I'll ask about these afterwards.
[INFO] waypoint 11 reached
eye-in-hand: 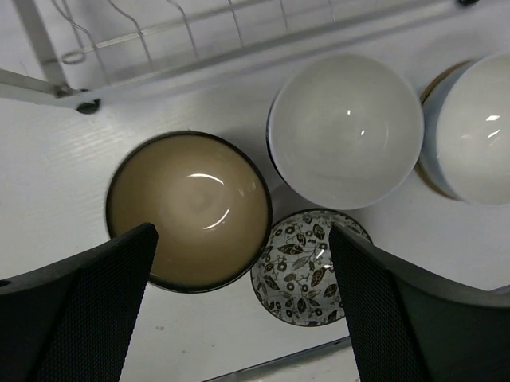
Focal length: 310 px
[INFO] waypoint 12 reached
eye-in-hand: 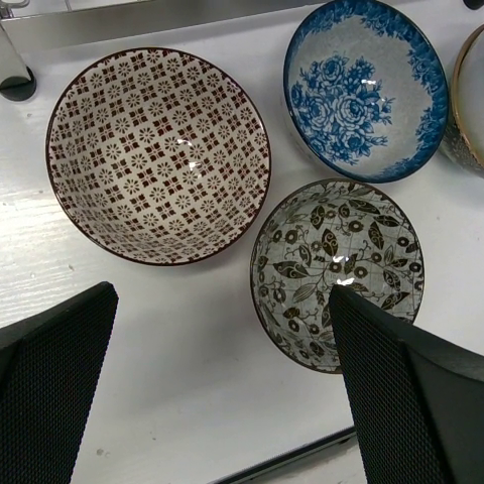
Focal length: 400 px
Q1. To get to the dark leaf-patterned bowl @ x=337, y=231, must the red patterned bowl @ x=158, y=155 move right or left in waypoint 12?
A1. right

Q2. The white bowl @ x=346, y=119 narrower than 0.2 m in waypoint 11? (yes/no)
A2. yes

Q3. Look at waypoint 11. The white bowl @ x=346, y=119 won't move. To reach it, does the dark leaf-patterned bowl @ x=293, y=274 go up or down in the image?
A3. up

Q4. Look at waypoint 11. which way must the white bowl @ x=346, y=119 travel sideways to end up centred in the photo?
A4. left

